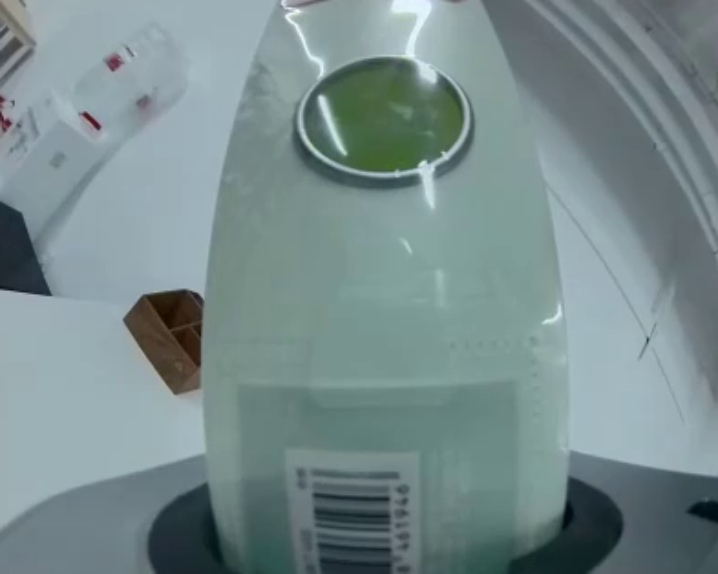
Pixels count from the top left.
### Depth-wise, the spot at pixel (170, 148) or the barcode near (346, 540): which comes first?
The barcode near (346, 540).

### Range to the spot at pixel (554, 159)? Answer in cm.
110.7cm.

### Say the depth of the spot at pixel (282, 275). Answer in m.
0.065m.

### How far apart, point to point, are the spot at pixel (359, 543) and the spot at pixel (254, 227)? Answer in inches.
3.2in.

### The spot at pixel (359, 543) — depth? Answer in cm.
4.8cm.

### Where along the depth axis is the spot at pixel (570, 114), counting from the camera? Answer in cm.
119.3cm.

